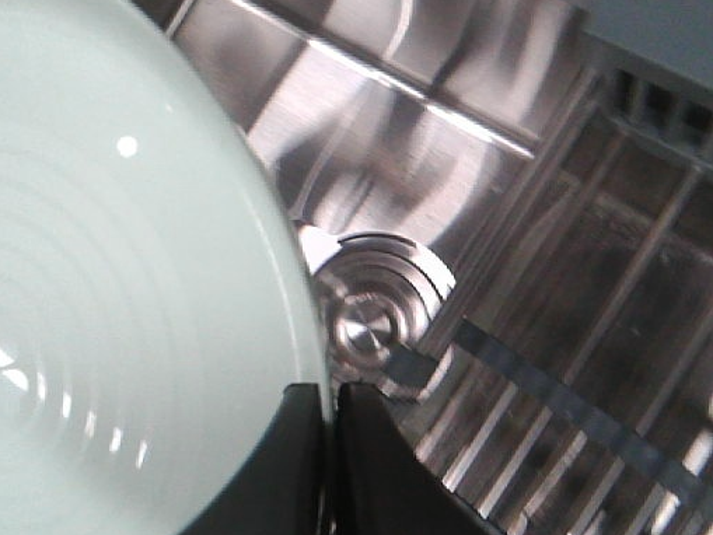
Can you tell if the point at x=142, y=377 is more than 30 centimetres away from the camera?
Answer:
No.
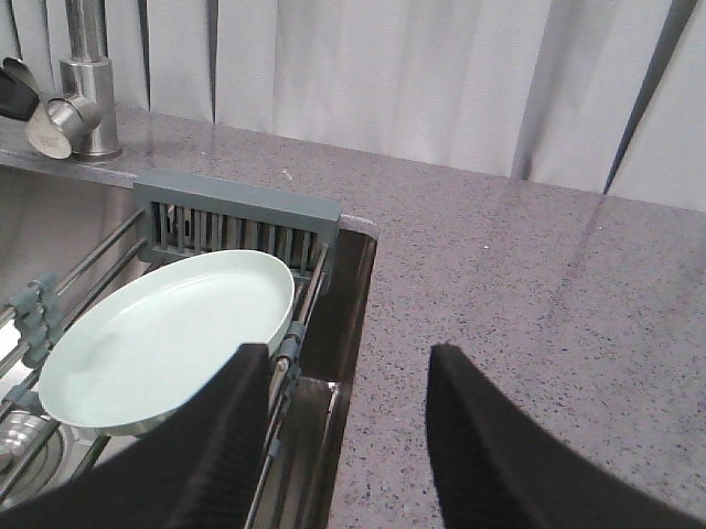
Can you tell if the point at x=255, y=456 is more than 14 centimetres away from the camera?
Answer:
No.
